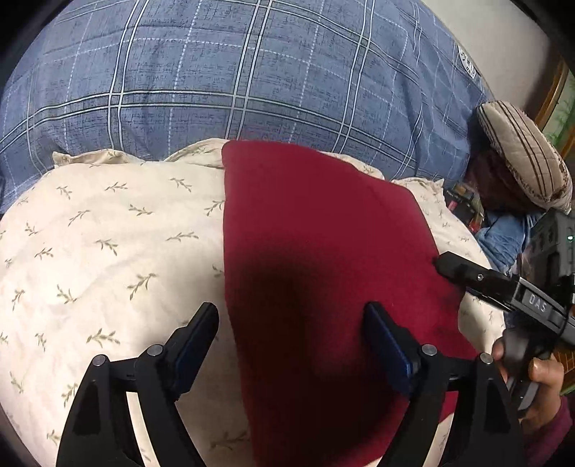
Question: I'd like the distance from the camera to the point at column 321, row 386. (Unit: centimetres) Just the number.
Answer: 9.6

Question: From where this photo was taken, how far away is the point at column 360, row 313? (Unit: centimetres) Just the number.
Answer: 12.3

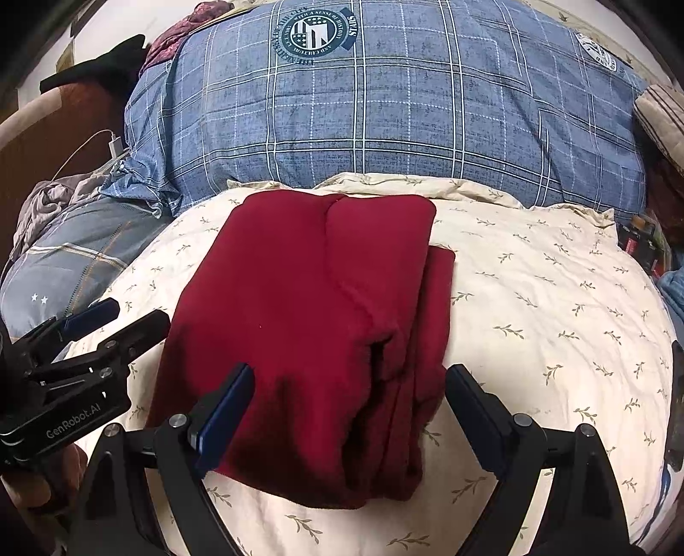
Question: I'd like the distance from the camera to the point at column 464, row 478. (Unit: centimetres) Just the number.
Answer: 11.8

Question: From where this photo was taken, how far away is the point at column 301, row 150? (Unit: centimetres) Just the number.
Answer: 37.7

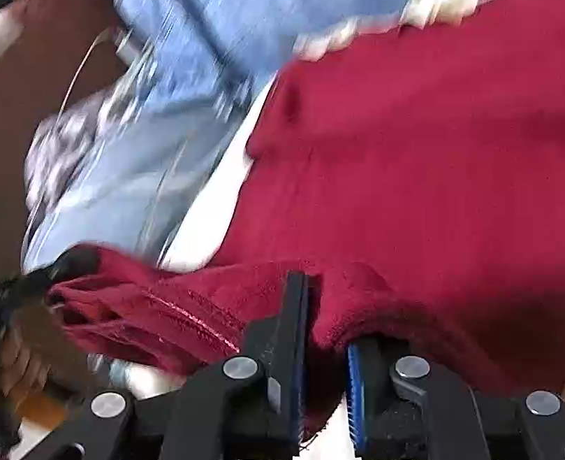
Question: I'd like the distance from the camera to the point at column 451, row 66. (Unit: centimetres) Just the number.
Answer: 29.9

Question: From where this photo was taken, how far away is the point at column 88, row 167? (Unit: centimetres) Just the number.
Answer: 67.5

